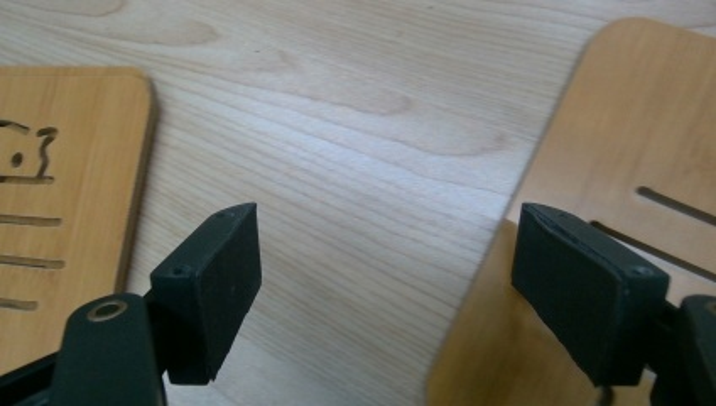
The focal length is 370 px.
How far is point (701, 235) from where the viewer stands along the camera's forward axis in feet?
0.336

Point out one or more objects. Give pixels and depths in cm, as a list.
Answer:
- loose board (625,119): 11.2 cm

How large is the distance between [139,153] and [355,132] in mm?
79

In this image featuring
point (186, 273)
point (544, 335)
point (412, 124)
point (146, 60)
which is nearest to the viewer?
point (186, 273)

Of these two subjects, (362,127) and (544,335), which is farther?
(362,127)

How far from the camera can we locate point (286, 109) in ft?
0.439

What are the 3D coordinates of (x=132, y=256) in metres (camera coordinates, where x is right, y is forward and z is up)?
(-0.082, 0.133, -0.020)

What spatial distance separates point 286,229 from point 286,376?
47 millimetres

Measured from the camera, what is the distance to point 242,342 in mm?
121

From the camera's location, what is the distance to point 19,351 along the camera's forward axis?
0.418 ft

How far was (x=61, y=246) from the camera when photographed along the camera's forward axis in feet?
0.430

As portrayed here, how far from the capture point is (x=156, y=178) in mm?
138

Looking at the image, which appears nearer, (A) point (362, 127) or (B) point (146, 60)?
(A) point (362, 127)

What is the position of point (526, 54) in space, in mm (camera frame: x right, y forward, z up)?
(56, 122, 49)

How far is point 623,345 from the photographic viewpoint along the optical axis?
2.44 inches

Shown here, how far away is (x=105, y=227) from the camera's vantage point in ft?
0.426

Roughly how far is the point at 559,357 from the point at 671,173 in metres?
0.063

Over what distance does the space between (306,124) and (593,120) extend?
0.093 meters
